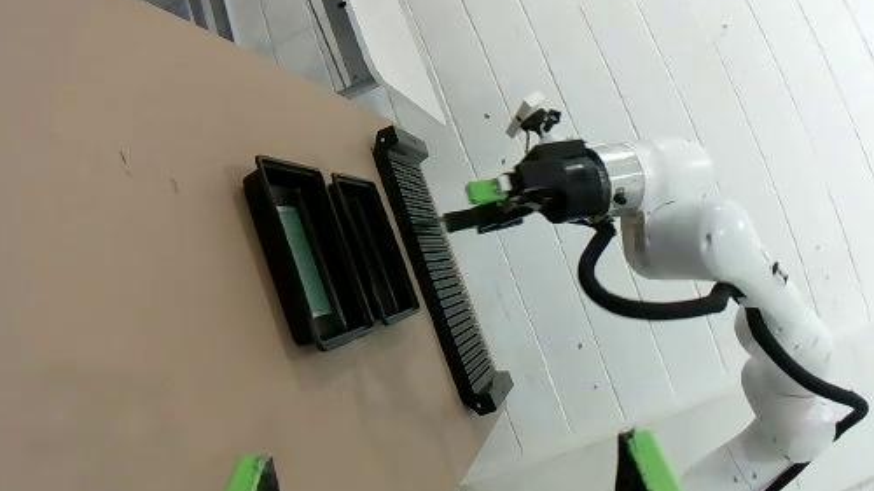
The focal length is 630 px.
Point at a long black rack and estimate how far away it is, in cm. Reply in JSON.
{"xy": [443, 294], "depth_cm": 99.8}
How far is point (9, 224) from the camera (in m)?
0.288
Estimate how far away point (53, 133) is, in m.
0.342
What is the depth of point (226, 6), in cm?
250.9
